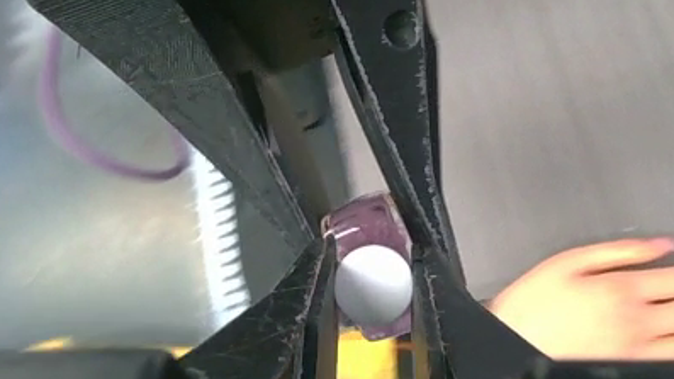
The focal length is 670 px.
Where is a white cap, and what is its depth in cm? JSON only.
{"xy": [372, 274], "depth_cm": 12.9}
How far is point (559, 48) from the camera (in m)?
0.450
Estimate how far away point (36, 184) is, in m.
0.599
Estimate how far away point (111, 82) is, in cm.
58.9
